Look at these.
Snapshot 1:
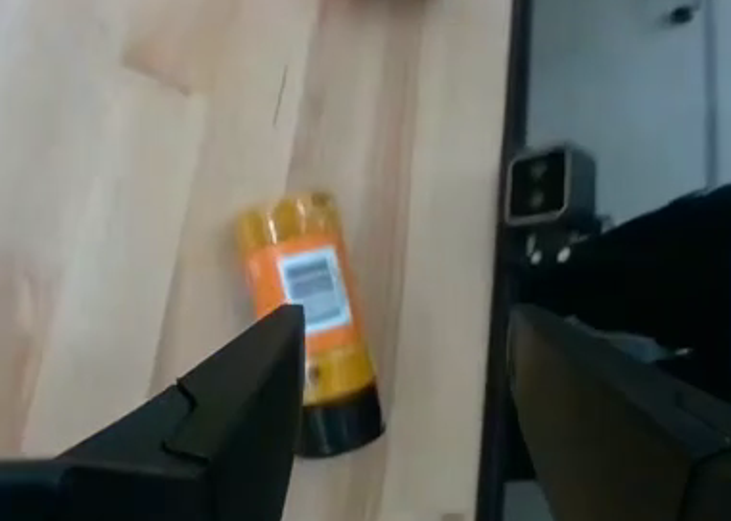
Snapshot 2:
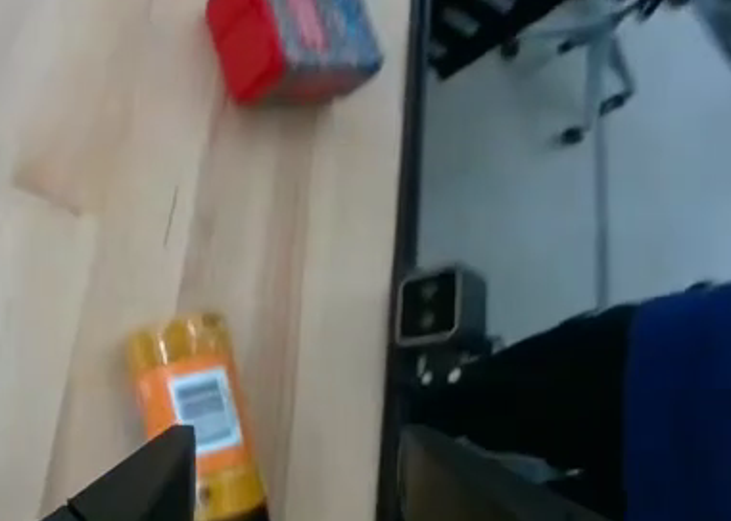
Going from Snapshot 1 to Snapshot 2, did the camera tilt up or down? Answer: up
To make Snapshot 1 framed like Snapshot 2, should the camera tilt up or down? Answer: up
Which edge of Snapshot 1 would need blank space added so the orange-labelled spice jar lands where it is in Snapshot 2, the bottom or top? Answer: top
